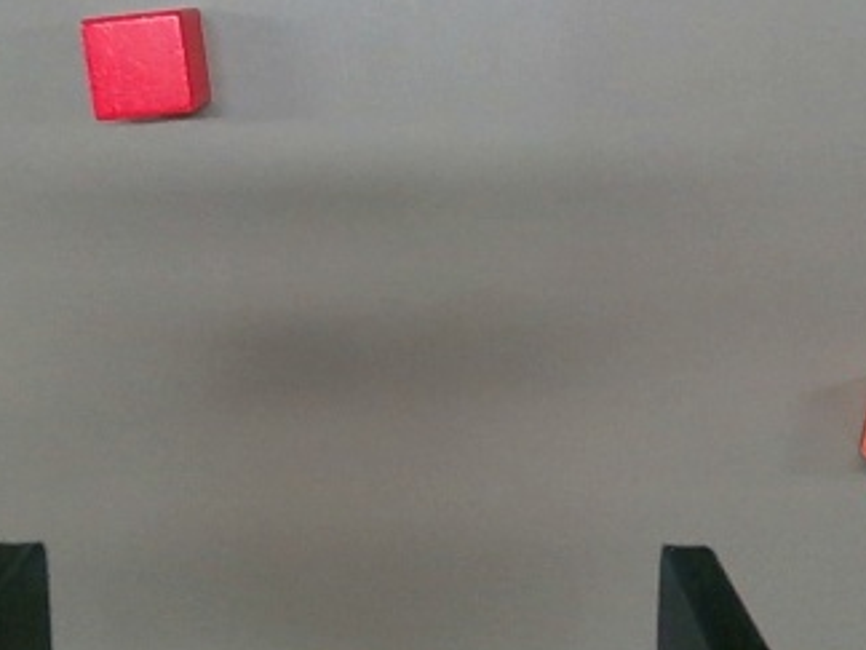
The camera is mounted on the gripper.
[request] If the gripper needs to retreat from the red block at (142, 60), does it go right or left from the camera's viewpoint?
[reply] Right
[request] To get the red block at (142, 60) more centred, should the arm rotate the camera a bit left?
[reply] Yes
